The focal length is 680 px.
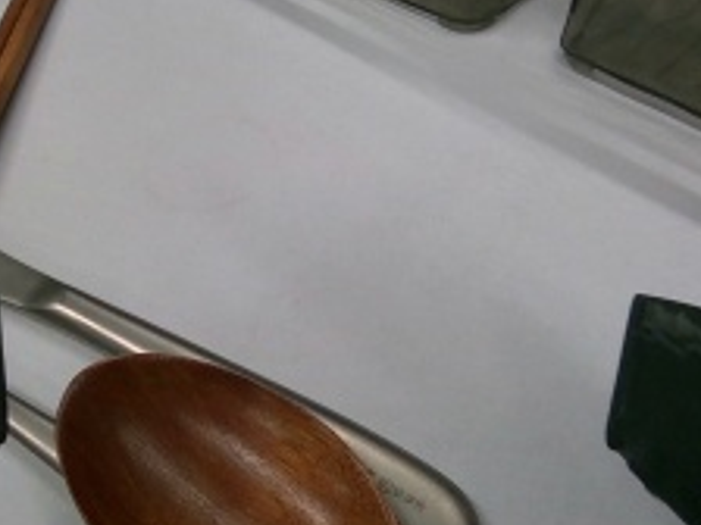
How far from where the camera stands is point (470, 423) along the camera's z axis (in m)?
0.144

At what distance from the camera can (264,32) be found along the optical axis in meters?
0.233

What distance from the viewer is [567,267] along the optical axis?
16.9cm

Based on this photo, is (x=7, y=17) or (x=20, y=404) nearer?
(x=20, y=404)

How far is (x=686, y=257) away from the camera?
170 millimetres

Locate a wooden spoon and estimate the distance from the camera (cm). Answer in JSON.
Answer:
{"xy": [233, 501], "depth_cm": 11.5}

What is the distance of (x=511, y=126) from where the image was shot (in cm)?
20.0

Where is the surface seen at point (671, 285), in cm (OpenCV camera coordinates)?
(7.0, 0.5, 16.5)

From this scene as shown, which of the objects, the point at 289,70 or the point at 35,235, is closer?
the point at 35,235

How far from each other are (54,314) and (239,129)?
80mm

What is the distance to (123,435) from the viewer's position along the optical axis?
0.387 ft

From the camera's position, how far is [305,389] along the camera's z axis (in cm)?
14.9

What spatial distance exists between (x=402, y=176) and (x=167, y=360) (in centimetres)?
9.0

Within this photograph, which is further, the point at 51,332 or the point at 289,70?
the point at 289,70

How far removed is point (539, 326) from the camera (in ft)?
0.519

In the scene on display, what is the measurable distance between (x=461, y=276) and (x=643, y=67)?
83mm

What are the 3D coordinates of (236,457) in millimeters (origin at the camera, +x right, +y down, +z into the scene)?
(-20, 35, 119)

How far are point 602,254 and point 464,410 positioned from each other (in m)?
0.054
